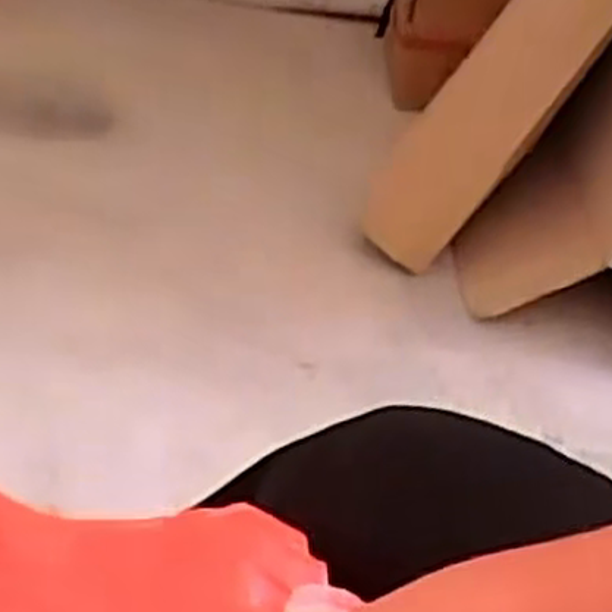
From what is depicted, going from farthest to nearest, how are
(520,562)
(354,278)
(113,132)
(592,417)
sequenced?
(113,132)
(354,278)
(592,417)
(520,562)

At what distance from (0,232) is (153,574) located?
1.33 m

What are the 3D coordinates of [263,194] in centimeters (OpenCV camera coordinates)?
(-7.4, -19.1, 190.2)

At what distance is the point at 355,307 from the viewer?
4.959 ft

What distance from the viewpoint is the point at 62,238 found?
5.595 ft

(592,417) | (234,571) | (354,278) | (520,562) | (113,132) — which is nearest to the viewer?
(520,562)

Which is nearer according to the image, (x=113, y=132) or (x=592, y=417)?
(x=592, y=417)

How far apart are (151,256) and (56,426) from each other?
0.43 metres

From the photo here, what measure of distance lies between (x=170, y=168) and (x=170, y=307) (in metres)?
0.41

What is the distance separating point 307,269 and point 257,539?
1215 millimetres

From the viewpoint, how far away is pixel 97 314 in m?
1.55

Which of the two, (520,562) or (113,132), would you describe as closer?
(520,562)

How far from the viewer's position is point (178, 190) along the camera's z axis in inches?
73.86

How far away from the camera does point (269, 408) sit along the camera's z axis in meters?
1.46

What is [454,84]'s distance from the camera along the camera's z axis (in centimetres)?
176.2

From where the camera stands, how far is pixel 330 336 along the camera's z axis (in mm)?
1496

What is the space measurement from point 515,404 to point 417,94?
84.0cm

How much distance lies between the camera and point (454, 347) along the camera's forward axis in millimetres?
1463

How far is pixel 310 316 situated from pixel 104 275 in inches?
13.76

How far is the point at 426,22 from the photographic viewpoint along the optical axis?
193.2 cm

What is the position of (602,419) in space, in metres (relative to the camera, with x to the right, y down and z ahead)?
(0.394, 0.151, 1.450)

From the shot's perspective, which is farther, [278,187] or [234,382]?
[278,187]

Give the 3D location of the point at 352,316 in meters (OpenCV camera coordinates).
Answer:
(0.064, 0.015, 1.502)
